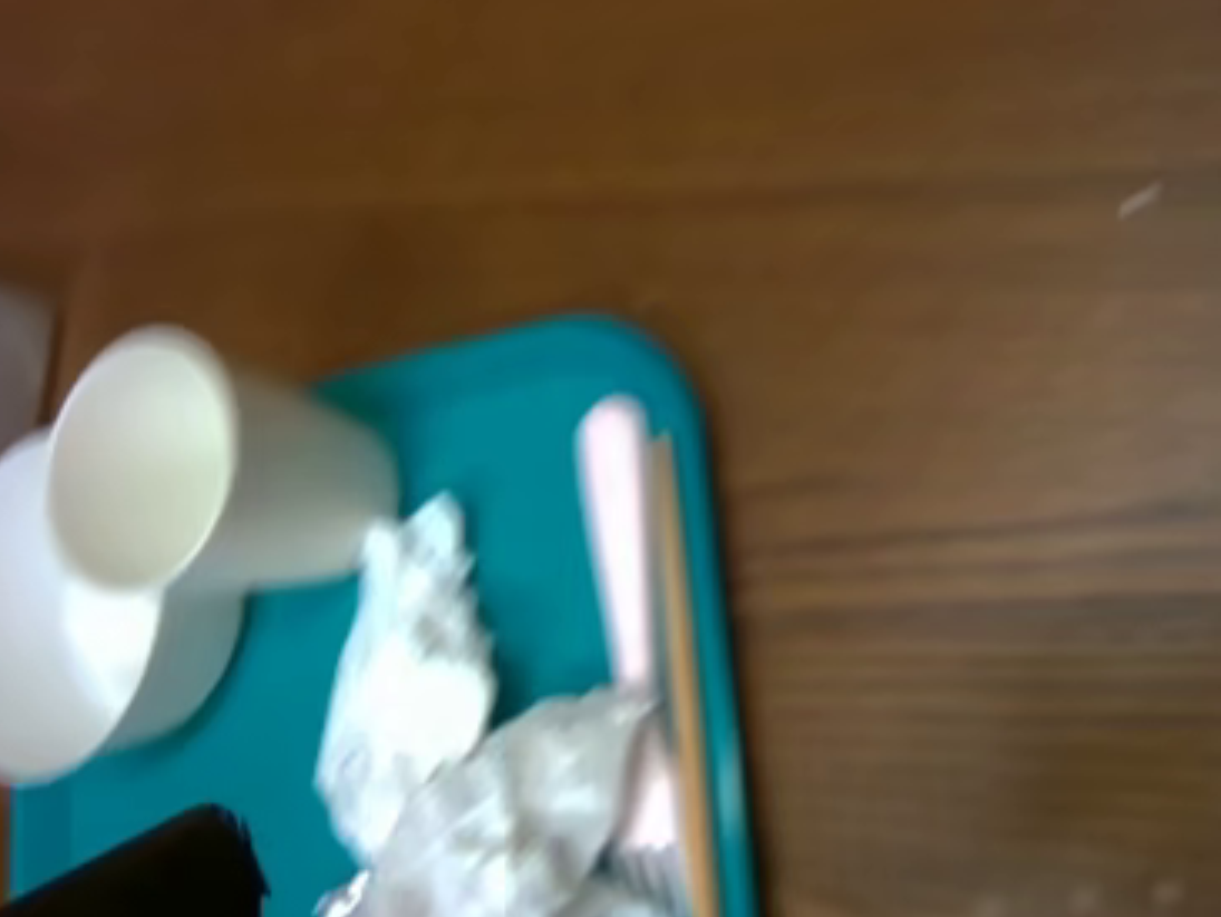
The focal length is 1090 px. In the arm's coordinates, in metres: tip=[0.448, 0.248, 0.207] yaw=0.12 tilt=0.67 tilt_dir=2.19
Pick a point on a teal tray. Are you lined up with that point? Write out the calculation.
Teal tray: pixel (480, 403)
Spot straight below the gripper: (1046, 711)
Offset right in the image ≈ -0.186 m
Offset up in the image ≈ 0.097 m
Image right, in the arm's axes = (cos(yaw), sin(yaw)) = (cos(0.12), sin(0.12)) = (0.993, 0.120)
Image up, in the arm's axes = (-sin(yaw), cos(yaw)) = (-0.120, 0.993)
Move = offset right × image right + offset up × image up = -0.186 × (0.993, 0.120) + 0.097 × (-0.120, 0.993) = (-0.196, 0.074) m
Goal = tip + move = (0.448, 0.248) + (-0.196, 0.074) = (0.252, 0.322) m
Distance to move = √((-0.196)² + 0.074²) = 0.210 m
Lined up (within 0.02 m)? 0.210 ≥ 0.02, so no
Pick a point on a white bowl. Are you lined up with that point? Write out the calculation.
White bowl: pixel (78, 664)
Spot straight below the gripper: (1046, 711)
Offset right in the image ≈ -0.361 m
Offset up in the image ≈ 0.006 m
Image right, in the arm's axes = (cos(yaw), sin(yaw)) = (cos(0.12), sin(0.12)) = (0.993, 0.120)
Image up, in the arm's axes = (-sin(yaw), cos(yaw)) = (-0.120, 0.993)
Move = offset right × image right + offset up × image up = -0.361 × (0.993, 0.120) + 0.006 × (-0.120, 0.993) = (-0.359, -0.037) m
Goal = tip + move = (0.448, 0.248) + (-0.359, -0.037) = (0.089, 0.211) m
Distance to move = √((-0.359)² + (-0.037)²) = 0.361 m
Lined up (within 0.02 m)? 0.361 ≥ 0.02, so no
